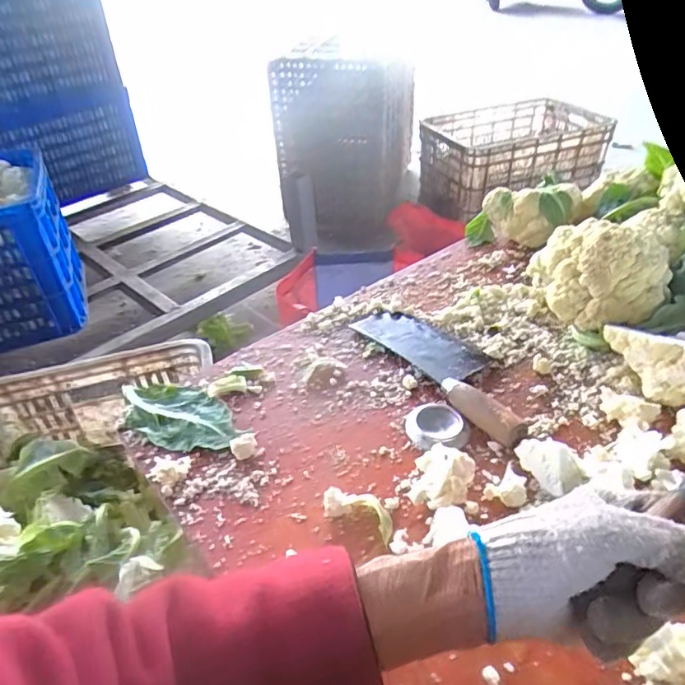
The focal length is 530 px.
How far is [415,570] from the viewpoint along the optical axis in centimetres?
29.9

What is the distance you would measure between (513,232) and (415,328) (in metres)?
0.26

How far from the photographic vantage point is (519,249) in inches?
31.44

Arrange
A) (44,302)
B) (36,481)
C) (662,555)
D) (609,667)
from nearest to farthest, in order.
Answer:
(662,555) → (609,667) → (36,481) → (44,302)

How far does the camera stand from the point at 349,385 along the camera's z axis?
0.58 m

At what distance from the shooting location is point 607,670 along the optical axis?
13.77 inches

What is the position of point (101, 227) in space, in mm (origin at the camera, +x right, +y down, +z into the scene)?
(-762, -364, 1674)

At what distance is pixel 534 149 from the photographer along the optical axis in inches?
54.07

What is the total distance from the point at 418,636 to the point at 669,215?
0.61 meters

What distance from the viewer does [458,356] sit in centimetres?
59.8

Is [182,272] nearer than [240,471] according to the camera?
No

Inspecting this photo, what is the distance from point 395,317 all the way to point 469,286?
0.12 meters

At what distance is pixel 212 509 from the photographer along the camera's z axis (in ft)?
1.53

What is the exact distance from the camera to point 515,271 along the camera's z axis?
2.435 feet

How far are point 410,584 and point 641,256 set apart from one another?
0.45 meters

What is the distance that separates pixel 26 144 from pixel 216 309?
0.91 meters

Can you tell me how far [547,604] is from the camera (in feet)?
0.92

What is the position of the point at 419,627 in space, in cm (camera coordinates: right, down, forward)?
(4.2, 15.6, 29.0)

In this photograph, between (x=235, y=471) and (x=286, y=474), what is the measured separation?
4.9 centimetres

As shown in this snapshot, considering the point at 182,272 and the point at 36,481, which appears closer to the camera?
the point at 36,481

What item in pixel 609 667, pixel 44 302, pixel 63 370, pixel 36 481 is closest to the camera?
pixel 609 667

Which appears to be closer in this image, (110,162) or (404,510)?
(404,510)

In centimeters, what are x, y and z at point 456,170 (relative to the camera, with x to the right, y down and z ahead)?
(31.7, -47.9, 146.8)
